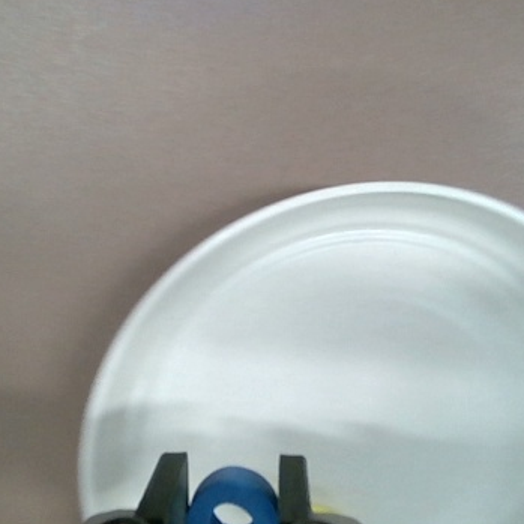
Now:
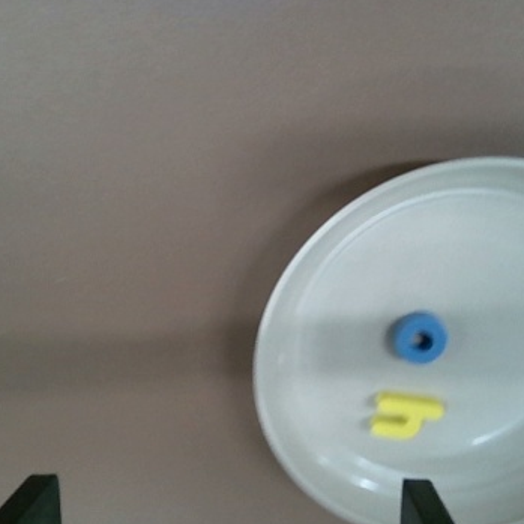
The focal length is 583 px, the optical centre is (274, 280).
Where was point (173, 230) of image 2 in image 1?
[14, 224]
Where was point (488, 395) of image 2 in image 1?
[403, 519]
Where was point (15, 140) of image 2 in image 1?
out of view
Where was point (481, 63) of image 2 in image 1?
[441, 83]
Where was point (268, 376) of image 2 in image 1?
[103, 445]
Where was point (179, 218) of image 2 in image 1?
[25, 209]
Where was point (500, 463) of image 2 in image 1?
out of view
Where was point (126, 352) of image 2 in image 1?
out of view
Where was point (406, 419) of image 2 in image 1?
out of view
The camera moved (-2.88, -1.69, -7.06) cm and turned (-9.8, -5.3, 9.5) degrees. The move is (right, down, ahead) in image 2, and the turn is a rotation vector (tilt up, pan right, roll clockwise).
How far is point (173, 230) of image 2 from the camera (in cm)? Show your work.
In image 1: (14, 224)
Lens distortion: small
Corrected for the turn = (14, 224) rotated by (9.8, 5.3, -9.5) degrees = (57, 165)
Parallax in x = 57 − 173 = -116 px
Pixels from centre = 57 − 274 = -217 px
Depth = (focal length × move right − pixels from centre × move ahead) ÷ parallax = (583 × (-2.88) − (-217) × (-7.06)) ÷ (-116) = (-1679.04 − 1532.02) ÷ (-116) = -3211.06 ÷ (-116) = 27.7 cm
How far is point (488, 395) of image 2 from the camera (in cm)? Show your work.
In image 1: (403, 519)
Lens distortion: small
Corrected for the turn = (403, 519) rotated by (9.8, 5.3, -9.5) degrees = (482, 386)
Parallax in y = 386 − 395 = -9 px, too small to triangulate
Depth ≈ 30.1 cm
